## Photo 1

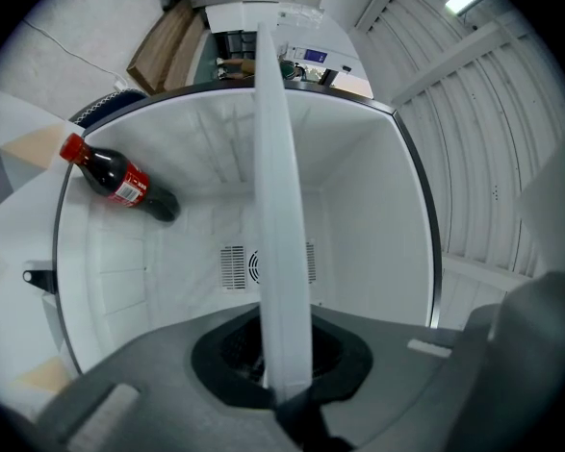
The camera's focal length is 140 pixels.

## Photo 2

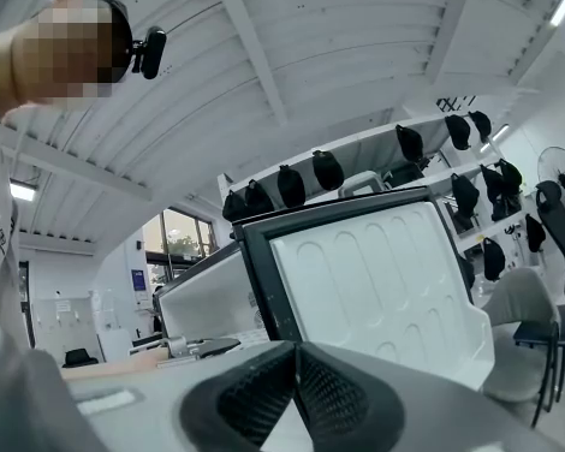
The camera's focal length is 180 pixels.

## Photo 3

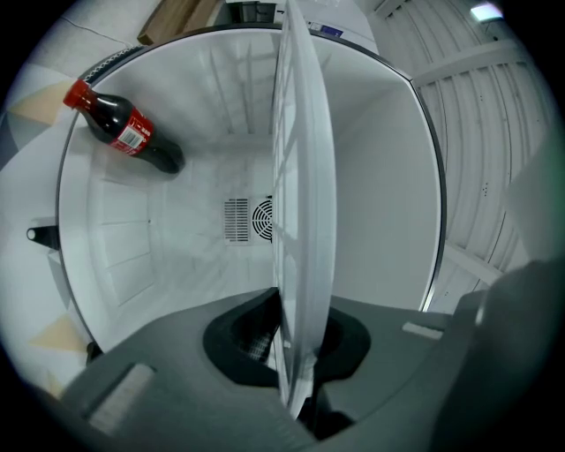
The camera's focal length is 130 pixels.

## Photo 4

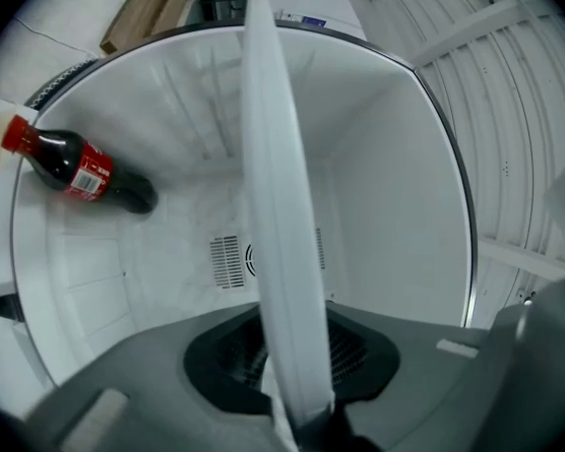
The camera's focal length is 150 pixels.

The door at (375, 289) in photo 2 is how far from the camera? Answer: About 0.241 m.
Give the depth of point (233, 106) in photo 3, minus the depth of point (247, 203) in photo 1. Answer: -0.149 m.
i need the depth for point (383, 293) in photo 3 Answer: About 0.146 m.
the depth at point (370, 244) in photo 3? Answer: About 0.178 m.
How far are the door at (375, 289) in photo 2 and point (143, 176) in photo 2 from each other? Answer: About 2.705 m.
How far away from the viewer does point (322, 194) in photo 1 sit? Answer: About 0.322 m.
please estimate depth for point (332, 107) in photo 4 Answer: About 0.151 m.
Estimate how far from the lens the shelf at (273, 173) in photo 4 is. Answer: About 0.067 m.
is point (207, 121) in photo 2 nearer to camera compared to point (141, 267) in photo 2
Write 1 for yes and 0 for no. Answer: 1
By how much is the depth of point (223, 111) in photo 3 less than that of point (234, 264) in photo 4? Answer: 0.088 m.
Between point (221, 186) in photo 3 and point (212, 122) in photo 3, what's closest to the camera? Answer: Point (212, 122) in photo 3.
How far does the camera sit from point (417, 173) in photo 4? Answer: About 0.114 m.
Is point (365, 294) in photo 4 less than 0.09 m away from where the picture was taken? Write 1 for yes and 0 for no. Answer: 0
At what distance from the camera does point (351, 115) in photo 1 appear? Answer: About 0.143 m.
